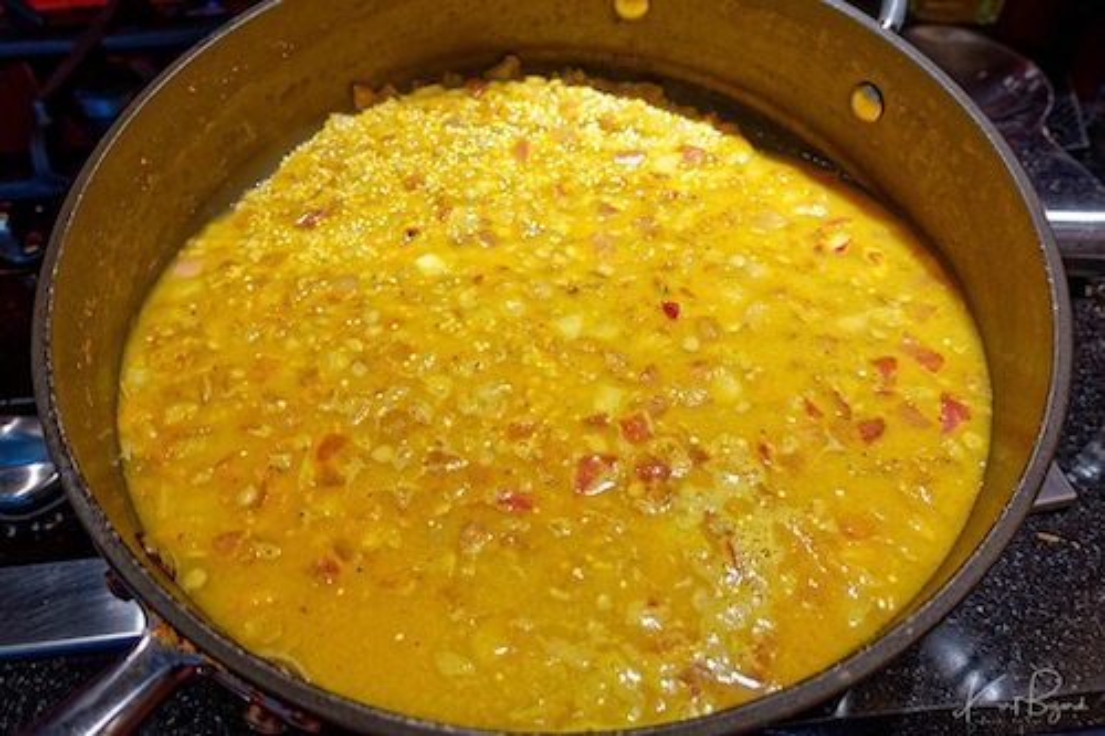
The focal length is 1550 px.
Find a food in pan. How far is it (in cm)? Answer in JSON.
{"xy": [551, 414], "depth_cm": 46.8}
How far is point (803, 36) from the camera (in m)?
0.55
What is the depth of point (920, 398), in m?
0.48
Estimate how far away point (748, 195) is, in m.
0.54
